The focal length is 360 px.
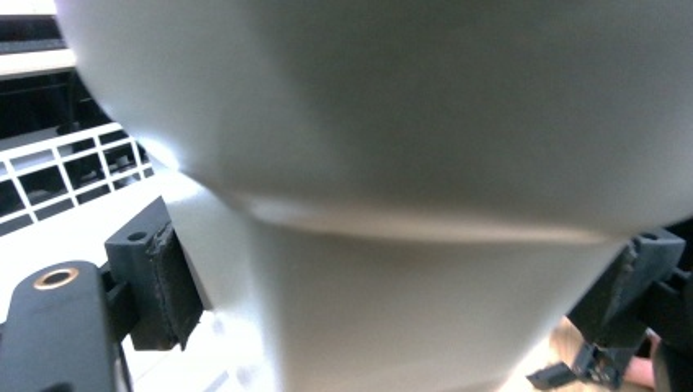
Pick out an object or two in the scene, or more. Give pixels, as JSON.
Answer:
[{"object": "tub", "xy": [393, 270]}]

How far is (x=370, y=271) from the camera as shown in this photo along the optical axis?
60 mm
